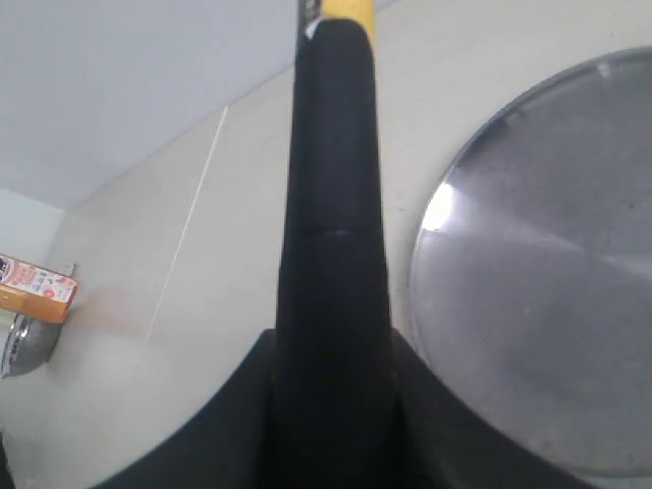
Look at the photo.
How much distance separates the camera from pixel 301,269 in centimetres?
8.4

How much distance separates the camera from pixel 131,283 in centimetres?
80.0

How much distance separates the camera from pixel 40,368 in centimetres?
108.0

How much distance separates the camera from pixel 22,122 in centimetres?
90.4

How much distance separates the camera from pixel 97,118 in centimetres?
85.2

How much distance separates the camera from pixel 83,259 in centimetres?
115.0

